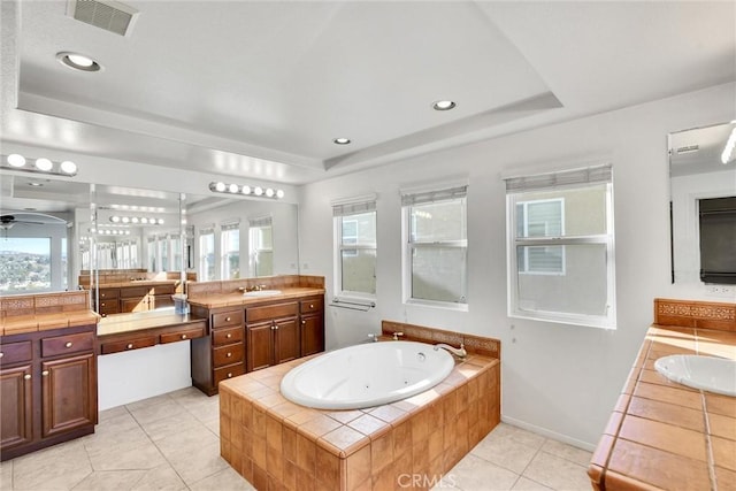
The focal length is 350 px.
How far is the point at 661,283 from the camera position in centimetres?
223

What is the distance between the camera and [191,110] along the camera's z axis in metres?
2.54

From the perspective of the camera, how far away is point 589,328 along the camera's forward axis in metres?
2.49

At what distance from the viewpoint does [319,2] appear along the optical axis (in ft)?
4.78

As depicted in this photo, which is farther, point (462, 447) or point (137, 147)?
point (137, 147)

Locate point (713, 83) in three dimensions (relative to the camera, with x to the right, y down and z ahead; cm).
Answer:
(197, -92, 201)

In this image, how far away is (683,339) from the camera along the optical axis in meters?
1.91

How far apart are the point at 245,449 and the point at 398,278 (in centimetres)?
205

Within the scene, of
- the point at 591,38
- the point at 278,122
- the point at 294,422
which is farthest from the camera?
the point at 278,122

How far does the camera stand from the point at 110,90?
219 centimetres

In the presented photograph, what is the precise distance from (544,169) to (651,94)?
29.1 inches

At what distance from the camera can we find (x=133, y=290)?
3518mm

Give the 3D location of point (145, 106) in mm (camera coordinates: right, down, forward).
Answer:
(-1539, -962, 2438)

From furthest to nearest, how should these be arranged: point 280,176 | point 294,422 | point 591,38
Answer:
point 280,176 > point 294,422 > point 591,38

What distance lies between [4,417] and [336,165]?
3.35 meters

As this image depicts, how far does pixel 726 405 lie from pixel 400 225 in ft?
8.94

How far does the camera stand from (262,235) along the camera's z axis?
4605 millimetres

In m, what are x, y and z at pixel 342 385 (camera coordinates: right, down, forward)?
(-0.22, 1.18, 2.97)

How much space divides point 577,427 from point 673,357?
1.20 meters

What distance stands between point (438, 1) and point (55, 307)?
3.58 meters

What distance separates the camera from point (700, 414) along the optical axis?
1.12m

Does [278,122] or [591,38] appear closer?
[591,38]
